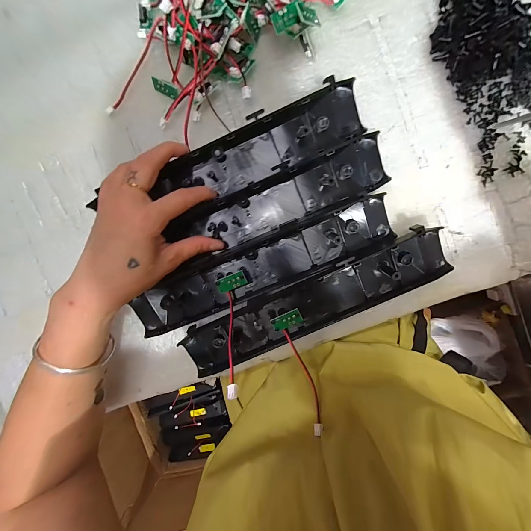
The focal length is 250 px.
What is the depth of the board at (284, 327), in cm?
24.5
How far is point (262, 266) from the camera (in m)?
0.24
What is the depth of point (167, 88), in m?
0.24
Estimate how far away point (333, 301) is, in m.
0.24
